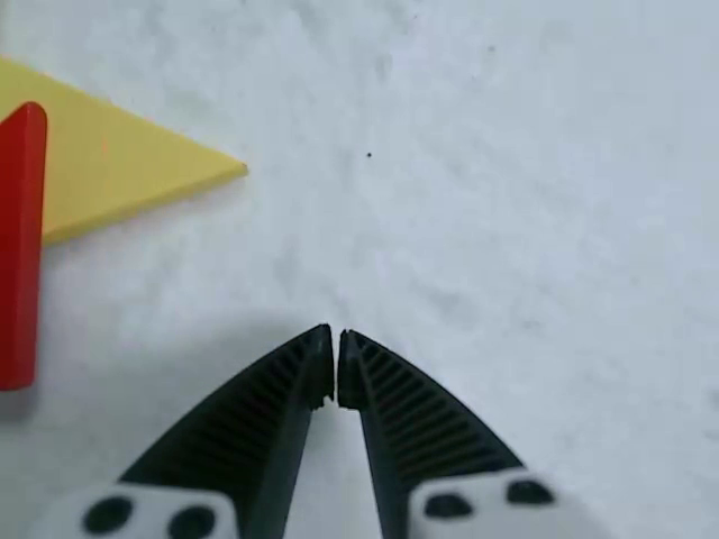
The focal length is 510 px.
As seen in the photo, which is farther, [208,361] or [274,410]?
[208,361]

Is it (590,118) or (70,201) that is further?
(590,118)

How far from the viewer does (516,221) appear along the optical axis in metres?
0.144

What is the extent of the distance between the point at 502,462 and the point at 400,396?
0.023 meters

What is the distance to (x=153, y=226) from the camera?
136 mm

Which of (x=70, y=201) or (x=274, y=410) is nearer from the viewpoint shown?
(x=274, y=410)

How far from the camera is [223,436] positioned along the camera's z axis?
9.1cm

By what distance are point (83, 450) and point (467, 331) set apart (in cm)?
10.4

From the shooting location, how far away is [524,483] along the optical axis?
0.253 ft

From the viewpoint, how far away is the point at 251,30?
0.144 meters

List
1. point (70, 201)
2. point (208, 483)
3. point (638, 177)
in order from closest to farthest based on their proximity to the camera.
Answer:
point (208, 483) < point (70, 201) < point (638, 177)

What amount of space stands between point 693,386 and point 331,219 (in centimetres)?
11.2

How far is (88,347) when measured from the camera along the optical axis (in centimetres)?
13.2

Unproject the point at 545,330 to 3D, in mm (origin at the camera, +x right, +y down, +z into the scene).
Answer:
(53, 19, 141)

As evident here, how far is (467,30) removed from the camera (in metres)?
0.149

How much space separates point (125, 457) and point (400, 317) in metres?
0.079

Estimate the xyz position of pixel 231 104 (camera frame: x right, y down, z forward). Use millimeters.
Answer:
(-34, -43, 142)

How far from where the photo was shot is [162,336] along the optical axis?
0.133 meters

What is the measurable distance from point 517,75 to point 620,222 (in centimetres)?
5.2

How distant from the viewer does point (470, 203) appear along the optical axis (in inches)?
5.64

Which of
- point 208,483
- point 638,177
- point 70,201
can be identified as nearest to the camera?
point 208,483

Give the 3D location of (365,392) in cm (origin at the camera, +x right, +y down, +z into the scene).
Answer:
(0.3, 2.7, 10.3)
